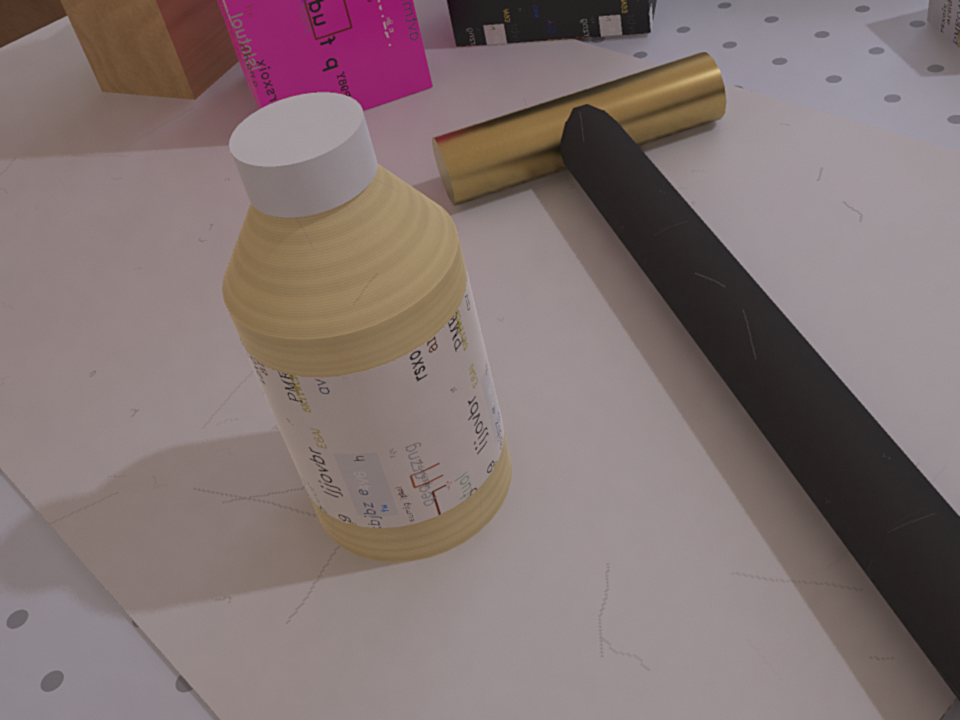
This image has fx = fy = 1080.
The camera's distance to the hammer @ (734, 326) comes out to 30.1cm.
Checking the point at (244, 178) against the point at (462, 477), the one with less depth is the point at (244, 178).
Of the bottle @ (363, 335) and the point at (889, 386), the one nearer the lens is the bottle @ (363, 335).
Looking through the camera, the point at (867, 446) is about 25.9cm away.
